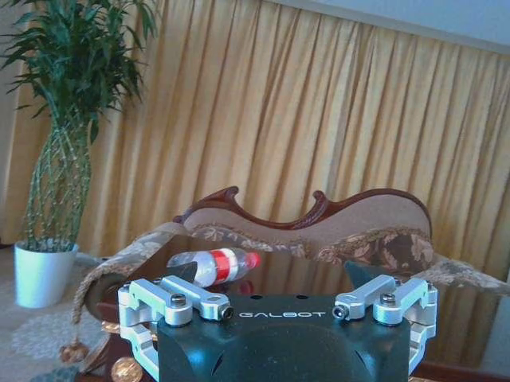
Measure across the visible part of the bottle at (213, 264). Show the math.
Physical size ≈ 5.7 cm
Edge pixels: (212, 250), (215, 283)
Size in the image = √((215 - 212)² + (283 - 250)²) = 33 px
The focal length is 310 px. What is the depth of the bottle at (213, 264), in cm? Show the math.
Distance = focal length · physical size / size in the image = 310 · 5.7 / 33 = 53.5 cm
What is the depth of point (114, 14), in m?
1.864
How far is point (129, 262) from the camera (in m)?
1.134
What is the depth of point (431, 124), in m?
2.595
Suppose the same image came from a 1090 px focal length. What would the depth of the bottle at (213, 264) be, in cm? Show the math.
Distance = focal length · physical size / size in the image = 1090 · 5.7 / 33 = 188.3 cm
